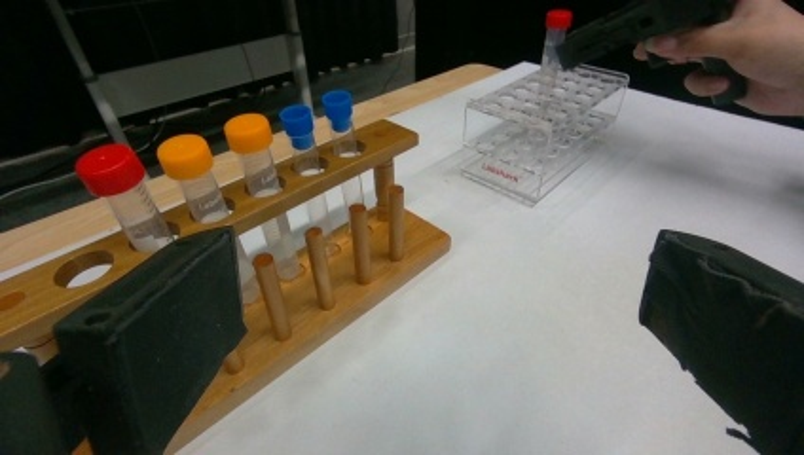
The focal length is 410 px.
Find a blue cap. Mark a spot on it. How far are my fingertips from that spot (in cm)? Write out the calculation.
Where the fingertips would meet: pixel (437, 255), depth ≈ 11.4 cm
Blue cap: pixel (296, 114), depth ≈ 22.2 cm
Ahead = object depth − fingertip depth = 22.2 − 11.4 = 10.8 cm
Right of the fingertips ≈ -6.6 cm
Down from the fingertips ≈ -6.9 cm
Total distance = √(ahead² + right² + down²) = √(10.8² + (-6.6)² + (-6.9)²) = 14.4 cm
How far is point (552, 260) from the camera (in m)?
0.30
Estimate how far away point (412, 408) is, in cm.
21.6
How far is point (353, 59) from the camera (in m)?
2.45
